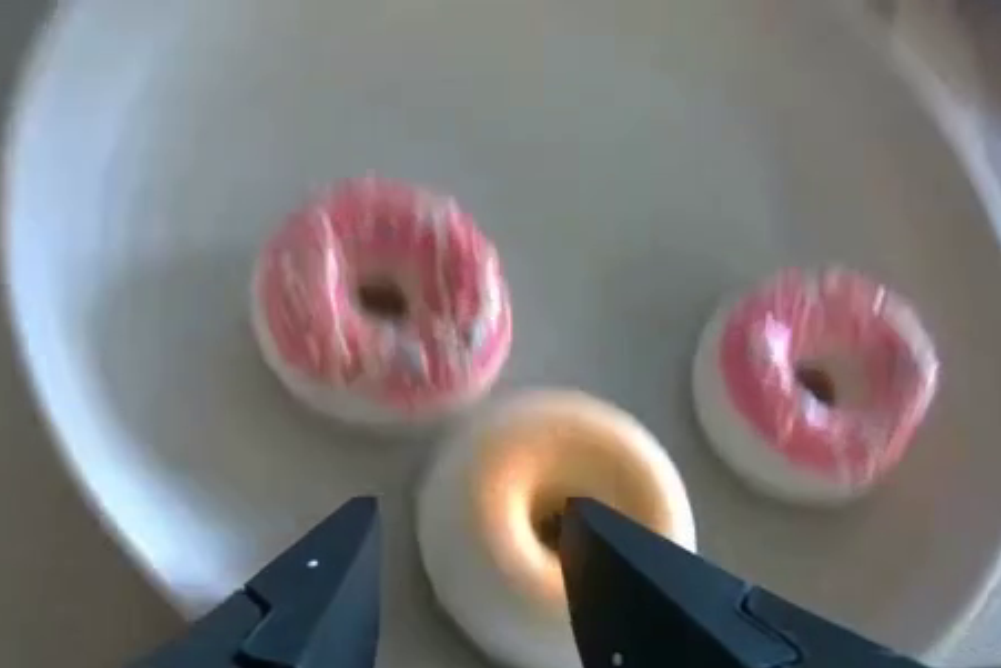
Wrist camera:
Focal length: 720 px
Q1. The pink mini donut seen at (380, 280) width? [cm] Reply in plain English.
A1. The estimated width of the pink mini donut seen at (380, 280) is 4.8 centimeters.

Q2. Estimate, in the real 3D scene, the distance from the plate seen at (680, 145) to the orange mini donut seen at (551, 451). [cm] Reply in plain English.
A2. The estimated distance from the orange mini donut seen at (551, 451) to the plate seen at (680, 145) is 9.9 centimeters.

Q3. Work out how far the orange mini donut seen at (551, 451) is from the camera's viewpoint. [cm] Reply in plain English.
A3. The distance between the camera and the orange mini donut seen at (551, 451) comes out to 12.9 centimeters.

